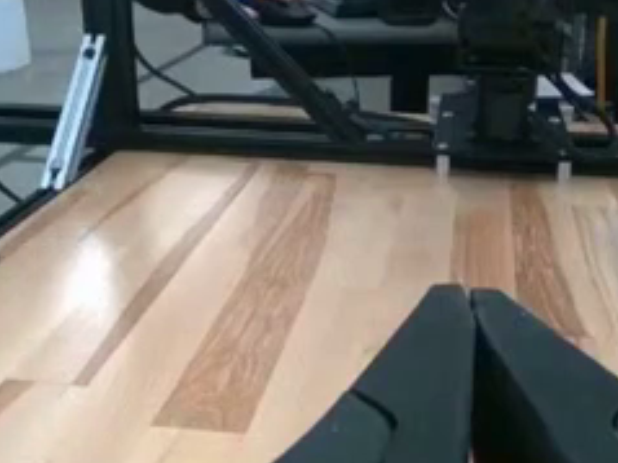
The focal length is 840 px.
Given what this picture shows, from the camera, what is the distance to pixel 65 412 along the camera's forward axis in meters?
0.426

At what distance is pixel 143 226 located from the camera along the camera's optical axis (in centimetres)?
63.8

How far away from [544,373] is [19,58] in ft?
14.053

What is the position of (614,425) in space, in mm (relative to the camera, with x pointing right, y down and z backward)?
(25, 16, -68)

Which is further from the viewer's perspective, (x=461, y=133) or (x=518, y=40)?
(x=461, y=133)

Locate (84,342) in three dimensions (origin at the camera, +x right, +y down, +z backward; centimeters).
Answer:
(-12.3, 6.1, -48.8)

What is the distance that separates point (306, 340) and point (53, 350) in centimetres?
13.8

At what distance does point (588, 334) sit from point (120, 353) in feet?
0.865

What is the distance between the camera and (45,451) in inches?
15.70

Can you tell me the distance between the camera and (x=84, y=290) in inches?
21.47

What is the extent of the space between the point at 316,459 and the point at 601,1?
56.4 cm

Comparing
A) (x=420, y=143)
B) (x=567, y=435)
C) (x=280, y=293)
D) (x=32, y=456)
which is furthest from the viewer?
(x=420, y=143)

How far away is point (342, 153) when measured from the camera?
0.772 metres

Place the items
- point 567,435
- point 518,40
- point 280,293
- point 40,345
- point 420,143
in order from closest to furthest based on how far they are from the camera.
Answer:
point 567,435, point 40,345, point 280,293, point 518,40, point 420,143

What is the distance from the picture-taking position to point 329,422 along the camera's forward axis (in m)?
0.071

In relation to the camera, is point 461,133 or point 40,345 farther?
point 461,133

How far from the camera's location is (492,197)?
68.8cm

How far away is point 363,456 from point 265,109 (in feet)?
2.734

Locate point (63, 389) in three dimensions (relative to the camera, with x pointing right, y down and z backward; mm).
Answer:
(-122, 79, -445)

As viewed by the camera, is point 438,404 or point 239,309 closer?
point 438,404

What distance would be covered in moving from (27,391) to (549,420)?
1.347ft

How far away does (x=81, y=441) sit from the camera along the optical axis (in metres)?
0.406

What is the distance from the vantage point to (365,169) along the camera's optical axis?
752 millimetres
